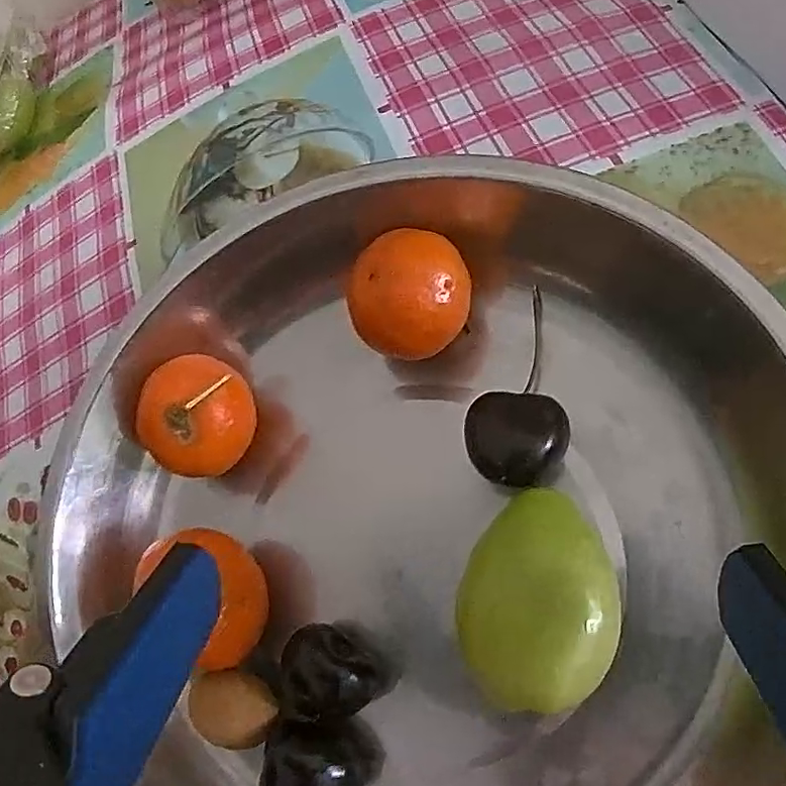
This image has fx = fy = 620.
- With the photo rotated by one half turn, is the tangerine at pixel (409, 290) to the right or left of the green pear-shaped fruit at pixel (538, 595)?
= right
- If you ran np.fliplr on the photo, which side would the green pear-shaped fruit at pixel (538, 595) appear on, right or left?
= left
